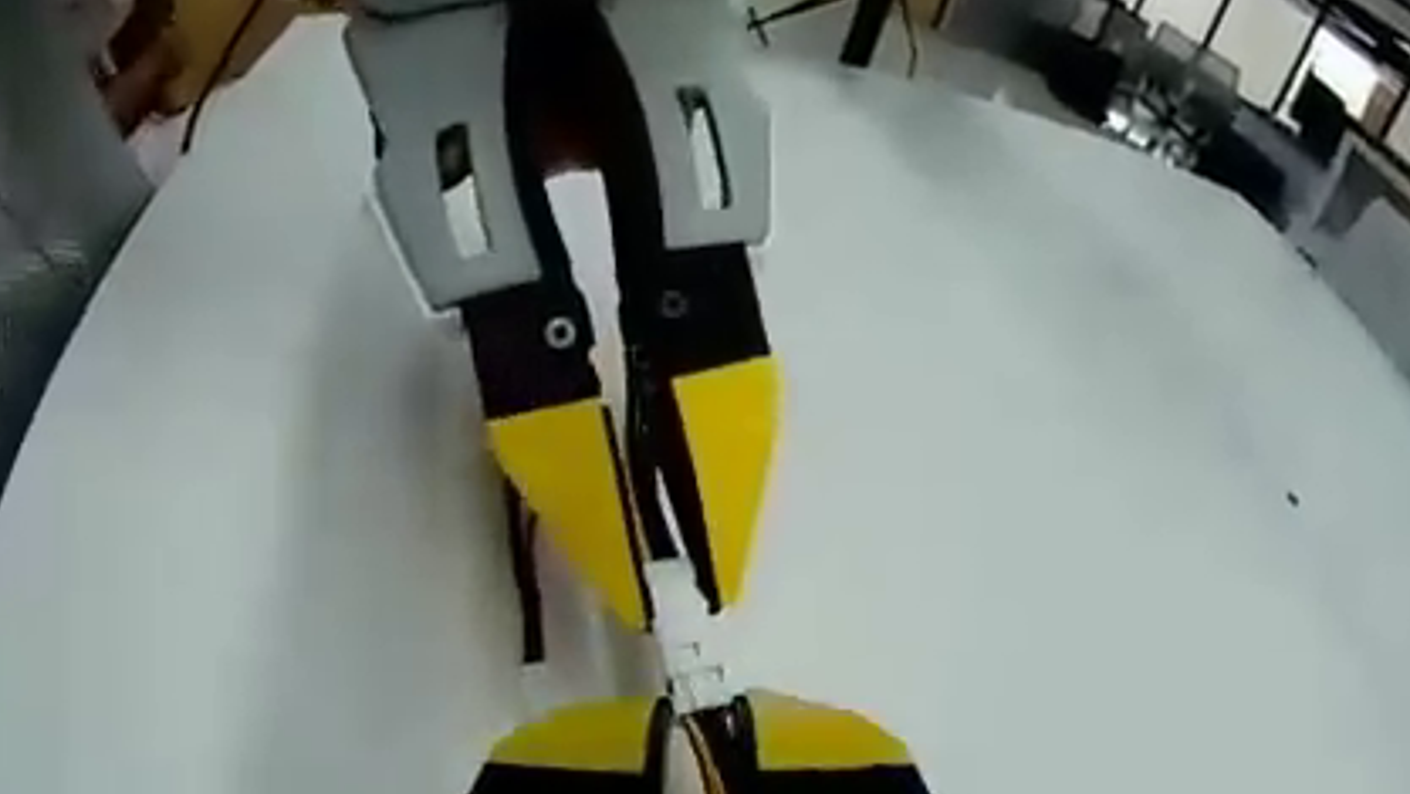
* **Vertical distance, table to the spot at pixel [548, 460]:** 7.6 cm
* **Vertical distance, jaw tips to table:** 5.3 cm
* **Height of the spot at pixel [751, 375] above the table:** 8.9 cm
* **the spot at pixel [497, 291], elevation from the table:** 9.5 cm
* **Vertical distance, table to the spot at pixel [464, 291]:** 9.5 cm
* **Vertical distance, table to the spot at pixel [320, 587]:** 0.0 cm
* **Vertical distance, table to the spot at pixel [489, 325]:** 9.1 cm
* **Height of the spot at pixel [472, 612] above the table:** 0.0 cm
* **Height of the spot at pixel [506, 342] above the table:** 8.9 cm
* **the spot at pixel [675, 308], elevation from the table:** 9.5 cm
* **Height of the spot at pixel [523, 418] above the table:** 8.1 cm
